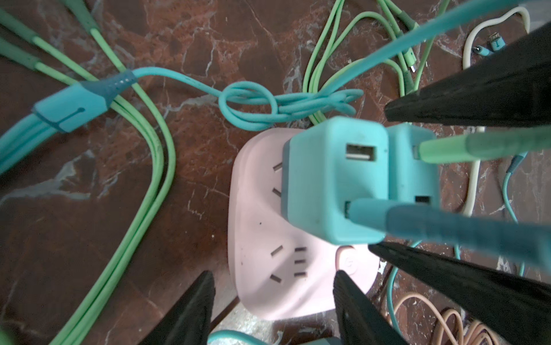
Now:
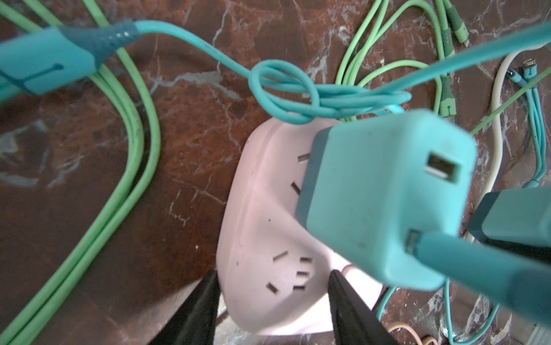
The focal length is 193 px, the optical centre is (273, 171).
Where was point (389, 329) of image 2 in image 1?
[401, 299]
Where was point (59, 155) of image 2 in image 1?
[104, 174]
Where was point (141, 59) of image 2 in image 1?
[154, 94]
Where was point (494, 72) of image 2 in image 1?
[461, 51]
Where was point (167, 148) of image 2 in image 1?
[180, 158]
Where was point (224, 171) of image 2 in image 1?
[227, 171]
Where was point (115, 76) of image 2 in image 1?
[137, 110]
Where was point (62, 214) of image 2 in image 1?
[109, 218]
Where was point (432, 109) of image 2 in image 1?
[405, 93]
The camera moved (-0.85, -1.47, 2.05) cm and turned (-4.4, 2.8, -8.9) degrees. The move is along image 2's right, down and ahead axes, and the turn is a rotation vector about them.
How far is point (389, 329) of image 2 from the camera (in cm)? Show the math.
In image 1: (401, 299)
Lens distortion: small, but non-square pixels can throw off triangulation
Estimated depth ≈ 15.1 cm
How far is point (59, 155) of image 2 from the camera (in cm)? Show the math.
In image 1: (104, 174)
Lens distortion: small
Without the rotation = (104, 174) rotated by (4.4, -2.8, 8.9) degrees = (88, 131)
Shift in x = 88 - 59 = 29 px
Pixels from centre = 88 - 273 = -185 px
Depth = (focal length × move right - pixels from centre × move ahead) / shift = (193 × (-0.85) - (-185) × 2.05) / 29 = (-164.05 - (-379.25)) / 29 = 215.2 / 29 = 7.4 cm
